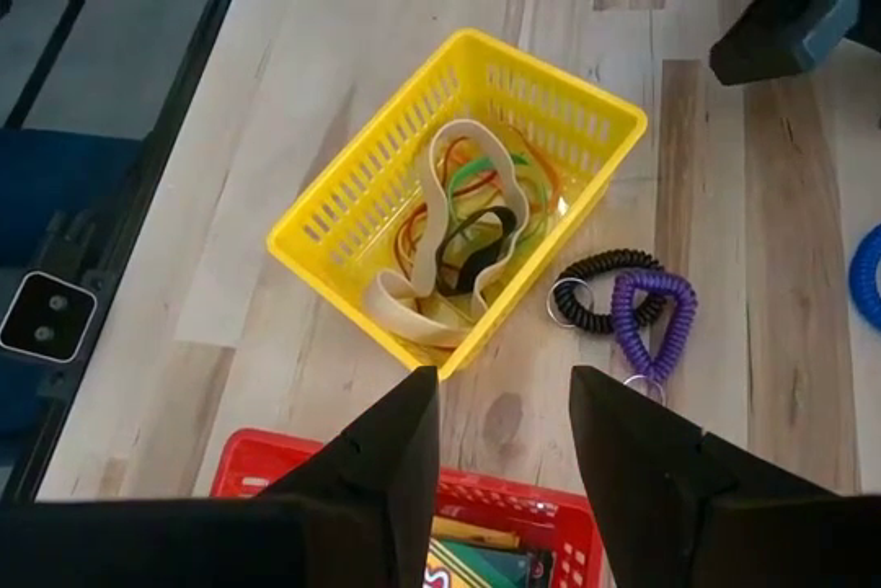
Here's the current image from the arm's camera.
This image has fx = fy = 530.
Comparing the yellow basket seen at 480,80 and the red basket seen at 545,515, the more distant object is the yellow basket.
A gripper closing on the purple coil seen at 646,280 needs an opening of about 37 millimetres.
